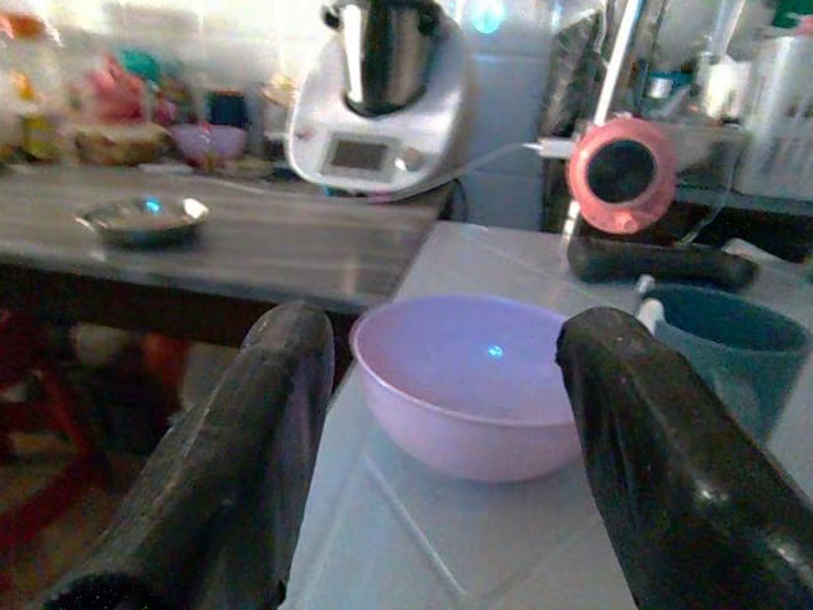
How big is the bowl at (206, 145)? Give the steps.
Actual size ≈ 11.9 cm
Edge pixels: (177, 145), (245, 145)
Size in pixels = 245 - 177 = 68 px
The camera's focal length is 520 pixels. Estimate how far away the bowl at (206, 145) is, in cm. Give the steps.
Depth = focal length · actual size / size in pixels = 520 · 11.9 / 68 = 91.0 cm
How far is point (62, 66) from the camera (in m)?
1.018
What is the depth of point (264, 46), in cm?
100.6
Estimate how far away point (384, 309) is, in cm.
31.9
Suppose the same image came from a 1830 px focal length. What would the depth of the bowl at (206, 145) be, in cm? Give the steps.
Depth = focal length · actual size / size in pixels = 1830 · 11.9 / 68 = 320.2 cm
